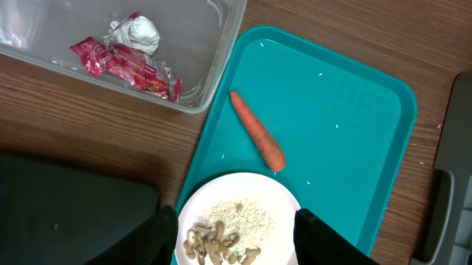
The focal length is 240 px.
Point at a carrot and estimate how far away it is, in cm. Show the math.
Pixel: (258, 132)
Edges: (235, 91), (281, 169)
Size in the image = √((281 − 235)² + (169 − 91)²) = 91 px
Physical size ≈ 12.7 cm
Distance from the camera = focal length × physical size / size in the image = 240 × 12.7 / 91 = 33.5 cm
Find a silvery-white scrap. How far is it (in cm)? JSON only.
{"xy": [136, 32], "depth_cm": 28.2}
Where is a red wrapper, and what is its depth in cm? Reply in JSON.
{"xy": [126, 65], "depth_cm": 29.5}
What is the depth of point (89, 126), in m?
0.323
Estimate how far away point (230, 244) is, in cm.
32.7
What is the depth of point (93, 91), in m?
0.323
